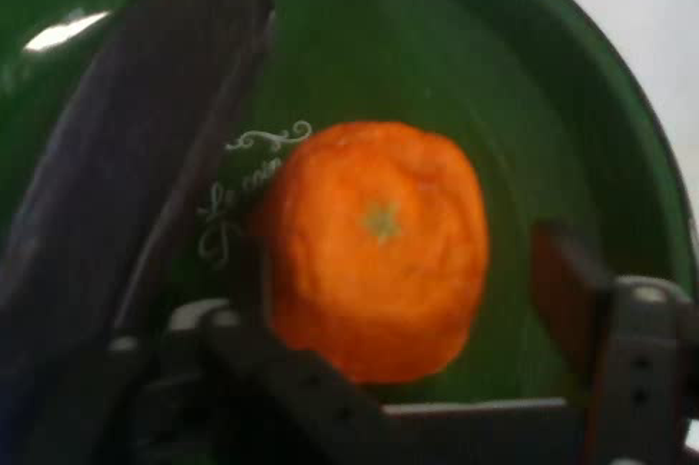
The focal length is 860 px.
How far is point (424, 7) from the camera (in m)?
0.269
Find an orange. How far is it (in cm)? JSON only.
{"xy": [370, 221], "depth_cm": 17.6}
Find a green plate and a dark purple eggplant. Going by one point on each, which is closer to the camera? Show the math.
Green plate: at (417, 22), depth ~ 26.9 cm
Dark purple eggplant: at (128, 163), depth ~ 18.5 cm
Comparison: 18.5 < 26.9
Answer: dark purple eggplant
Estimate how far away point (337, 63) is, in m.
0.266
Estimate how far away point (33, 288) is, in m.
0.166
